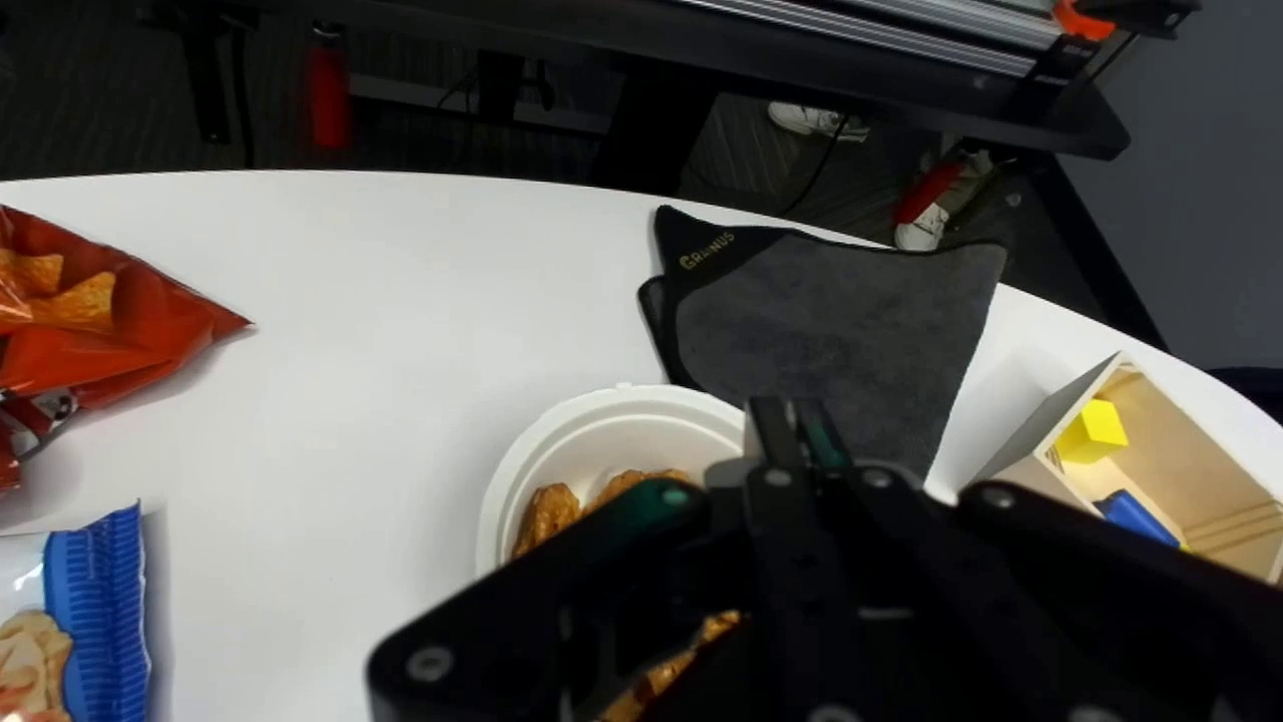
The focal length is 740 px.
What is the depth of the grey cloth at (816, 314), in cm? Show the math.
Actual size ≈ 17.4 cm
Edges: (709, 280), (968, 364)
Size in the image = √((968 - 709)² + (364 - 280)²) = 272 px
Distance from the camera = focal length · actual size / size in the image = 740 · 17.4 / 272 = 47.3 cm
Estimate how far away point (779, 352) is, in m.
0.428
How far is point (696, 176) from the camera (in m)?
1.650
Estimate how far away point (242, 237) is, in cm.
36.5
